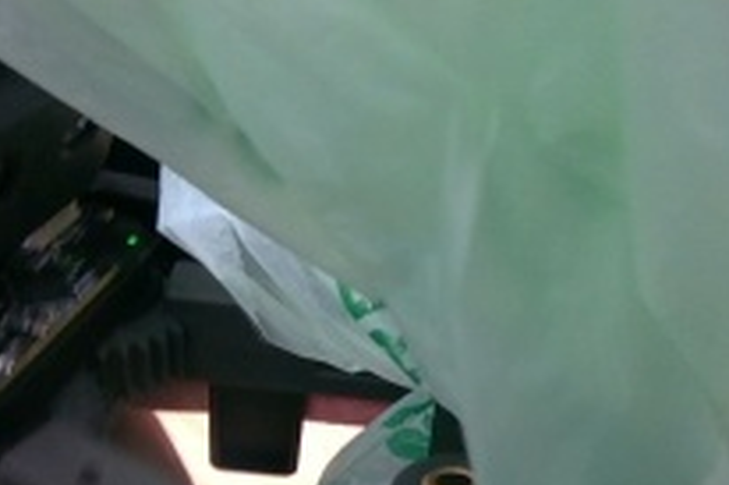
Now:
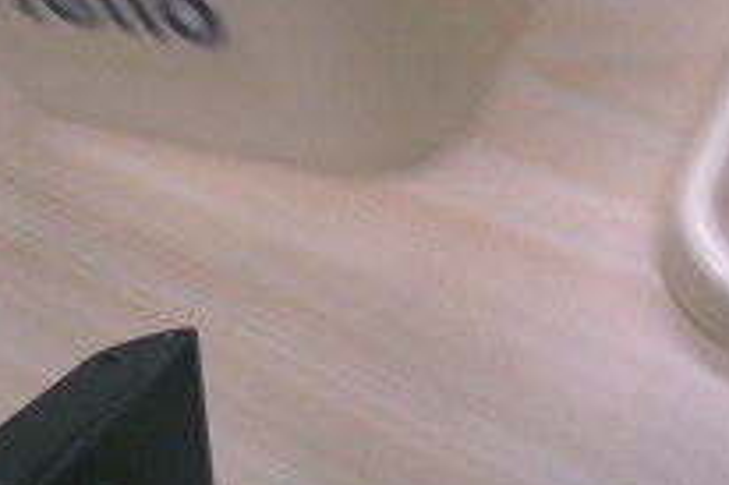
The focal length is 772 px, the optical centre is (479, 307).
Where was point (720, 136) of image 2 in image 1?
out of view
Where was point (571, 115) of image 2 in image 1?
out of view
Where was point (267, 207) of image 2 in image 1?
out of view
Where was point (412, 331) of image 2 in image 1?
out of view
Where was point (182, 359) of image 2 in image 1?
on the gripper
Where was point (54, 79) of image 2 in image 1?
out of view
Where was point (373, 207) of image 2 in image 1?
out of view
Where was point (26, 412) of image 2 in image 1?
on the gripper
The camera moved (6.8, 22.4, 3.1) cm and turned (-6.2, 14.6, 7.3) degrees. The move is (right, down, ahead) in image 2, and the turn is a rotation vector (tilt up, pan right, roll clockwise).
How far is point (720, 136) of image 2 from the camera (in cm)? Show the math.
In image 1: out of view, so can't triangulate
Estimated depth ~ 18.2 cm
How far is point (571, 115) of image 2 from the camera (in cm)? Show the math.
In image 1: out of view, so can't triangulate
Estimated depth ~ 20.4 cm
